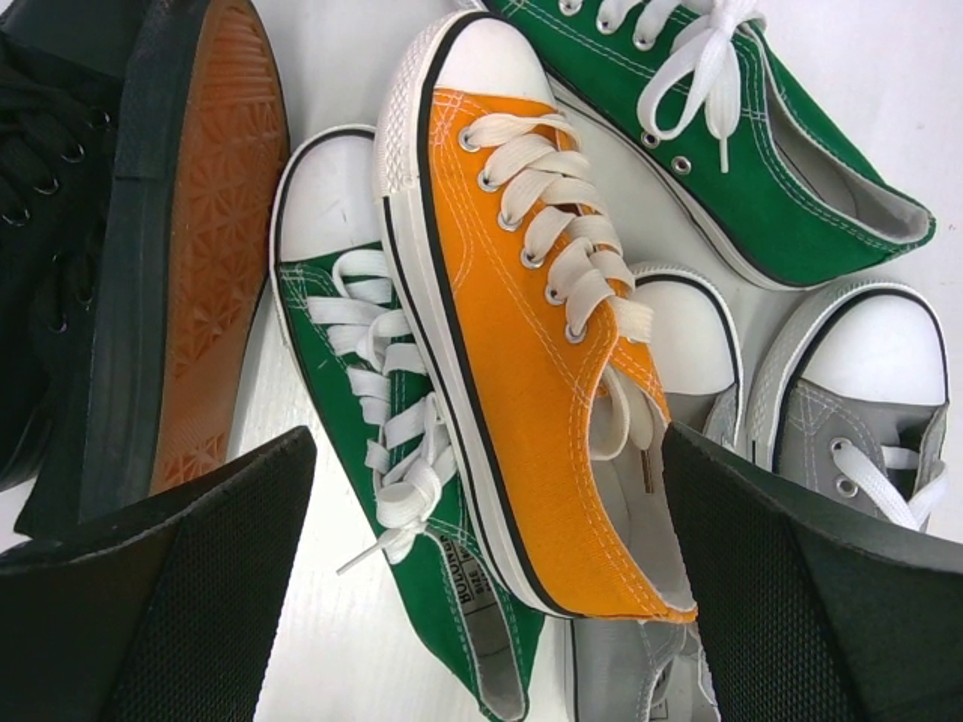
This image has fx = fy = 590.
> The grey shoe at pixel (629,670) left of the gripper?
no
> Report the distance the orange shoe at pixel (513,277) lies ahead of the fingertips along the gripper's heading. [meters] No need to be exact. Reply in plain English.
Along the tool axis, the orange shoe at pixel (513,277) sits beyond the tool tip by 0.08 m.
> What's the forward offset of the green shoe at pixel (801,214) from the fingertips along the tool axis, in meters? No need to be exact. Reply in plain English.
Counting only the direction the gripper points, the green shoe at pixel (801,214) is ahead of the jaw tips by 0.12 m.
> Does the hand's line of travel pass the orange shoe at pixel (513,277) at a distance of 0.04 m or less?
yes
